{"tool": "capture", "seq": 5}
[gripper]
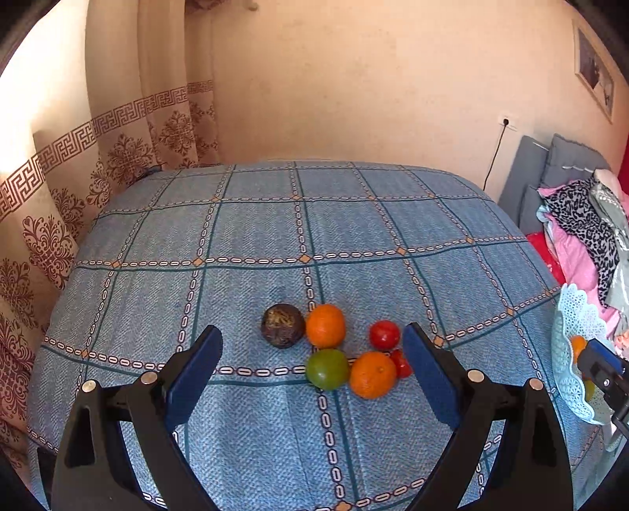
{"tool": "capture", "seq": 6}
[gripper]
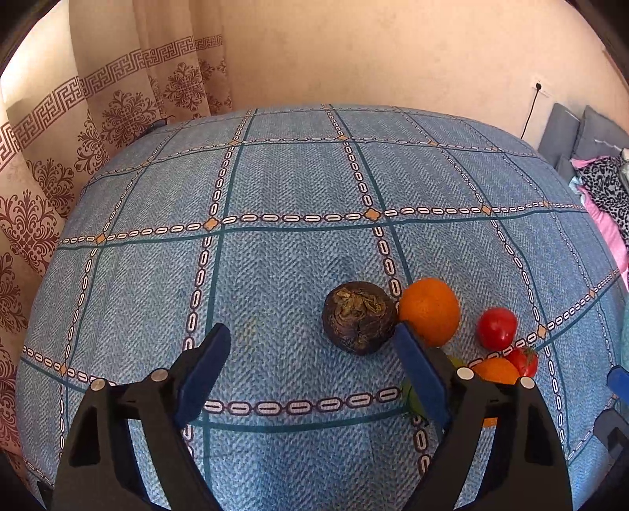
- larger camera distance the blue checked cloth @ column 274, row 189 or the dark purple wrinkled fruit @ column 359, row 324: The blue checked cloth
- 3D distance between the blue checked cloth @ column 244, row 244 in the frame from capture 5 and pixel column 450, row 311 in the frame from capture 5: 25.9cm
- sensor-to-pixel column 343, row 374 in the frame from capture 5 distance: 17.2cm
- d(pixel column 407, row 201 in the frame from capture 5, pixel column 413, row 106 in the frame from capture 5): 84.7cm
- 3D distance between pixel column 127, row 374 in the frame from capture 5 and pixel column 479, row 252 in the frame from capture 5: 46.8cm
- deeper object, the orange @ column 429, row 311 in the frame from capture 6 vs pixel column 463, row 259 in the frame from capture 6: Pixel column 463, row 259 in the frame from capture 6
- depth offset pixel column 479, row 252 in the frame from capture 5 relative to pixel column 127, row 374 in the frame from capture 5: 14.5cm
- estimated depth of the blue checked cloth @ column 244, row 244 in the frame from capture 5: 29.1cm
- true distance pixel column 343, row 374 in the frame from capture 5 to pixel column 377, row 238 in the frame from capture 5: 19.7cm
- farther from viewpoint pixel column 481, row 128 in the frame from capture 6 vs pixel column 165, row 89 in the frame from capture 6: Pixel column 165, row 89 in the frame from capture 6
